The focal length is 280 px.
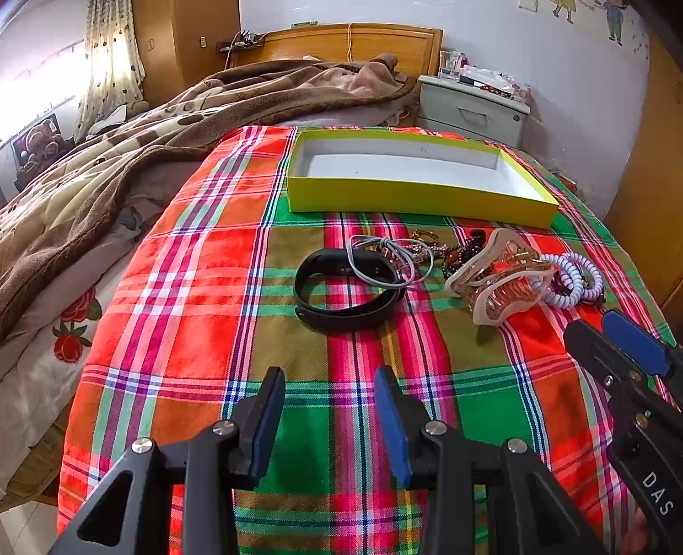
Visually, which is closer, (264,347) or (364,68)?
(264,347)

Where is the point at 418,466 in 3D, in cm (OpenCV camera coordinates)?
(2.2, 5.1, 6.2)

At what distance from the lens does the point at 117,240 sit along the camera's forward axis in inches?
13.16

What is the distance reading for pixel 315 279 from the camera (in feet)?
0.600

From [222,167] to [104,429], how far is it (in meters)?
0.302

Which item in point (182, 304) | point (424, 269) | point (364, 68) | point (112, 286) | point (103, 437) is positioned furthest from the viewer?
point (364, 68)

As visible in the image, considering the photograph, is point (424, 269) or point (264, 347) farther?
point (424, 269)

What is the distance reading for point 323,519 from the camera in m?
0.084

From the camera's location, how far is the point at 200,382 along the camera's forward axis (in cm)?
12.7

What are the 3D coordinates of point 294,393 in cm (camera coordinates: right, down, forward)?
(-2.2, 5.6, 12.7)

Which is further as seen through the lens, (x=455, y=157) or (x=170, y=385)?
(x=455, y=157)

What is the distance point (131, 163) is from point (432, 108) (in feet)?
3.043

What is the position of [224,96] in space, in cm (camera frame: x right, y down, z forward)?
(-42.7, -69.9, 84.2)

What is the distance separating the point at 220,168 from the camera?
0.999 feet

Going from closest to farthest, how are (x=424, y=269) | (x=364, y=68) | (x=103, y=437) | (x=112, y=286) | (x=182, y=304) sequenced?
(x=103, y=437), (x=182, y=304), (x=424, y=269), (x=112, y=286), (x=364, y=68)

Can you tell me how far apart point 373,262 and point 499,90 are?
1.077 metres

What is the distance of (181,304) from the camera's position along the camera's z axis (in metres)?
0.163

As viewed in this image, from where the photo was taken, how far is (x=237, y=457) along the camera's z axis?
0.063 m

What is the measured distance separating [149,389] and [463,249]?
22.3cm

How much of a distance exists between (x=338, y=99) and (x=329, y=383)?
706mm

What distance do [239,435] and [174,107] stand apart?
3.930 feet

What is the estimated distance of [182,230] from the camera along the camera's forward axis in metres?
0.218

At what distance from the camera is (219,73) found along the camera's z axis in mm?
1032
